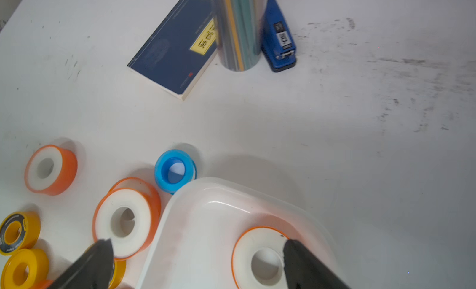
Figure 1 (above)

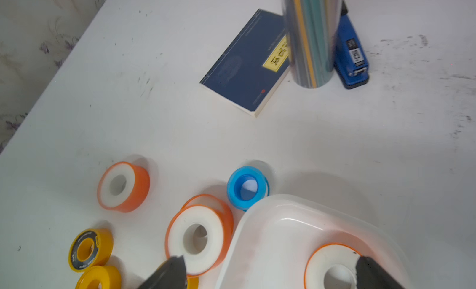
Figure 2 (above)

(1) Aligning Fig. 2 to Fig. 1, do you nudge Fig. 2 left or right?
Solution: left
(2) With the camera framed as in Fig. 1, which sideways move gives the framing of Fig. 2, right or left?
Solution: left
